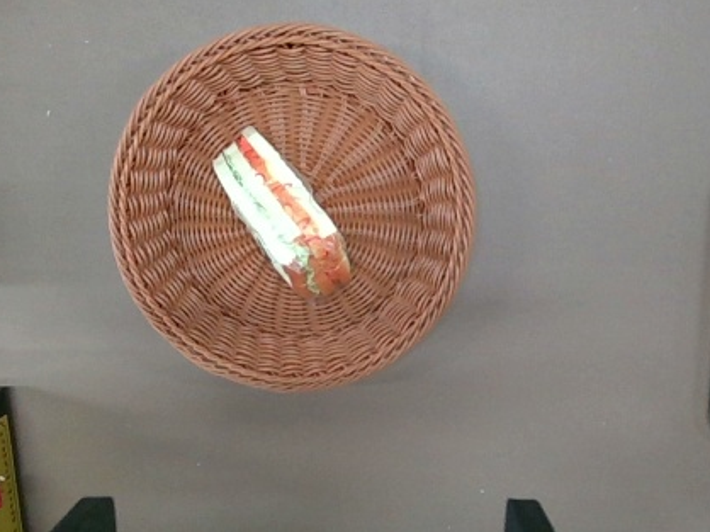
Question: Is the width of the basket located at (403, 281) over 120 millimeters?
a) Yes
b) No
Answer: a

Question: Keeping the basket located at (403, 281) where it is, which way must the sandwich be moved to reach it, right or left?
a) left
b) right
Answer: b

